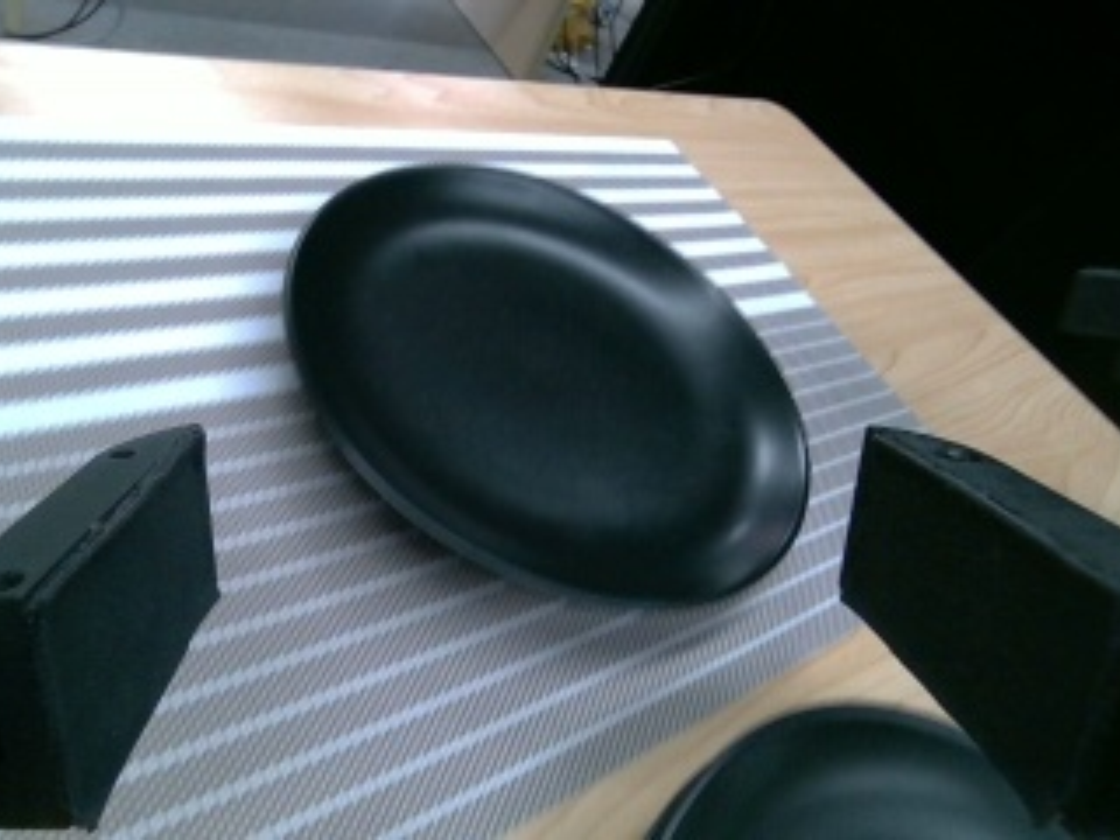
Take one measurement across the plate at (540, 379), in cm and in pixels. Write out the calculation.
Real size ≈ 20.2 cm
Edges: (306, 228), (787, 548)
Size in the image = sqrt((787 - 306)^2 + (548 - 228)^2) = 578 px
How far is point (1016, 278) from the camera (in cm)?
109.3
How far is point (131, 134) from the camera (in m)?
0.312
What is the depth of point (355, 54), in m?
1.523
